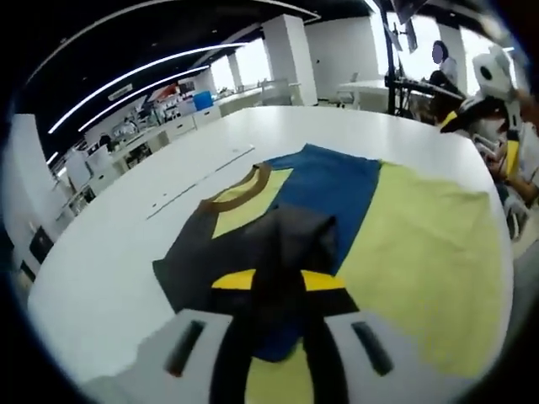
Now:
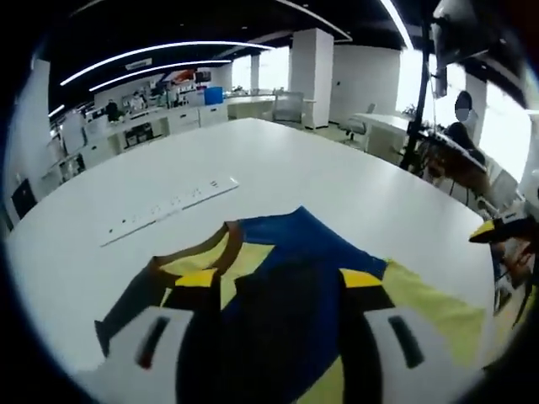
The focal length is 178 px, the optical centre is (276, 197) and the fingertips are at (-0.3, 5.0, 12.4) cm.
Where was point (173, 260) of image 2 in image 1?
[220, 195]
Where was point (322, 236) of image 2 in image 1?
[328, 155]
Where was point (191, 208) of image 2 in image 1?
[223, 168]
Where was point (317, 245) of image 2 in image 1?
[325, 161]
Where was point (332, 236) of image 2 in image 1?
[335, 154]
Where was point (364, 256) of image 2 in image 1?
[362, 160]
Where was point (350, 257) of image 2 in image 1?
[352, 163]
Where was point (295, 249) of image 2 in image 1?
[310, 166]
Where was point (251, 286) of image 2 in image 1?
[282, 193]
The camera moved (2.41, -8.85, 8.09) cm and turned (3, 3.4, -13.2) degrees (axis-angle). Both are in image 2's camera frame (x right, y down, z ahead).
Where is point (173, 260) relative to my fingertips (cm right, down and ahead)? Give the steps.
In image 1: (220, 195)
Lens distortion: too large to triangulate
Depth ~ 18.4 cm
Right of the camera ~ -12.9 cm
Down from the camera ~ 7.8 cm
Offset = (right, down, depth) - fingertips = (-12.9, 7.8, 18.4) - (-0.3, 5.0, 12.4) = (-12.6, 2.8, 6.0) cm
If I closed now, would that point be between the fingertips? no
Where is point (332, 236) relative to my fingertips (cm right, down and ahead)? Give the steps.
In image 1: (335, 154)
Lens distortion: too large to triangulate
Depth ~ 22.2 cm
Right of the camera ~ 7.3 cm
Down from the camera ~ 5.2 cm
Offset = (right, down, depth) - fingertips = (7.3, 5.2, 22.2) - (-0.3, 5.0, 12.4) = (7.6, 0.2, 9.8) cm
If I closed now, would that point be between the fingertips? no
